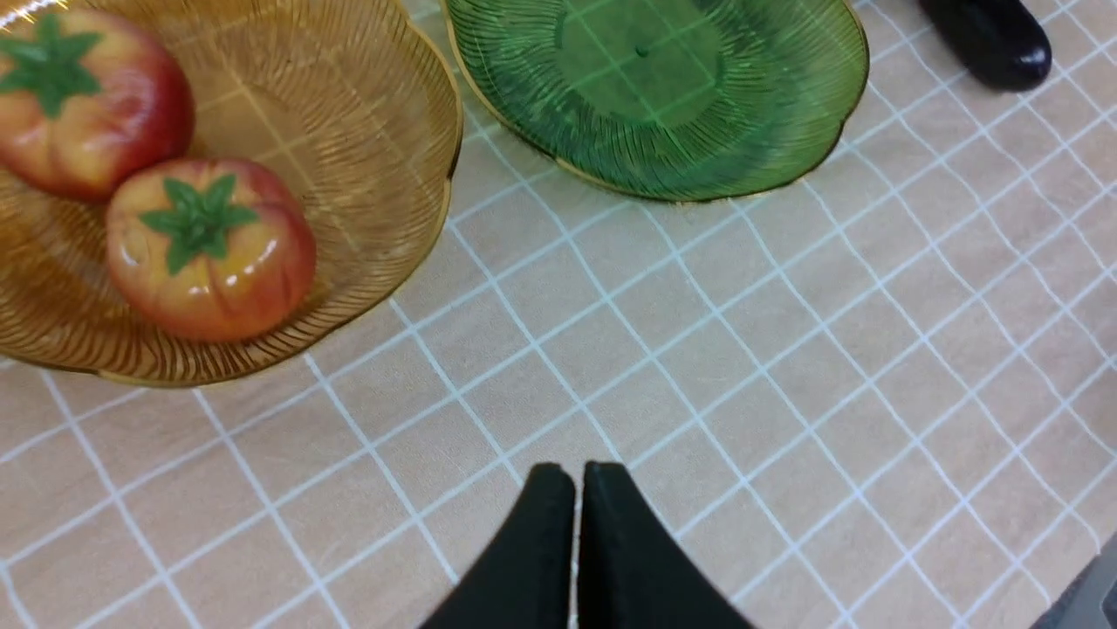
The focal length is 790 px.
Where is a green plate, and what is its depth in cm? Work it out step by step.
Location: (655, 96)
Endpoints: (481, 100), (858, 100)
Apparent size = 858 - 481 = 377 px
Actual size ≈ 21.2 cm
Distance from the camera = focal length × actual size / apparent size = 790 × 21.2 / 377 = 44.4 cm
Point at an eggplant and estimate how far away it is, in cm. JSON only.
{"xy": [986, 34], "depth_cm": 49.9}
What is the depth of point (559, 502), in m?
0.10
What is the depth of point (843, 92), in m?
0.45
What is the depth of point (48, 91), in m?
0.32
